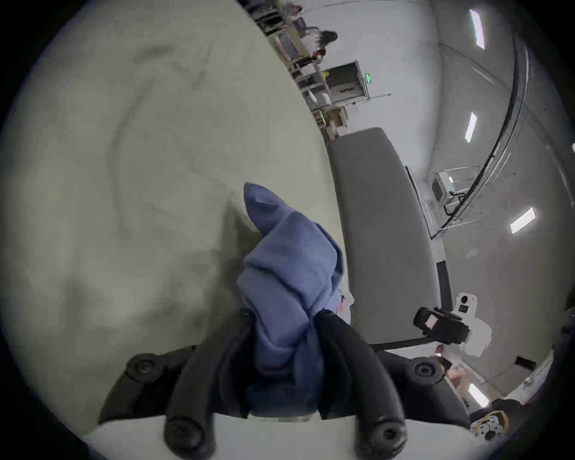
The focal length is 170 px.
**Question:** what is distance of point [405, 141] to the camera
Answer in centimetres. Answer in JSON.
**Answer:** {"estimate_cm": 611.2}

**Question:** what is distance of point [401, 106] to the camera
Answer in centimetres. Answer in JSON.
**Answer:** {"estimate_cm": 446.6}

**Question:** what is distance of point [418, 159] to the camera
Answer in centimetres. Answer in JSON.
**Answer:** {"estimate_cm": 702.6}

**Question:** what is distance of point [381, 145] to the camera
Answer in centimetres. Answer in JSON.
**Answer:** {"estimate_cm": 103.3}

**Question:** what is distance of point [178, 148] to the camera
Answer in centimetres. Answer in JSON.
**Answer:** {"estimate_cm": 14.6}

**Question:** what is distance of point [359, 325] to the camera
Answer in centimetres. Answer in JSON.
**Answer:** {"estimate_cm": 75.3}

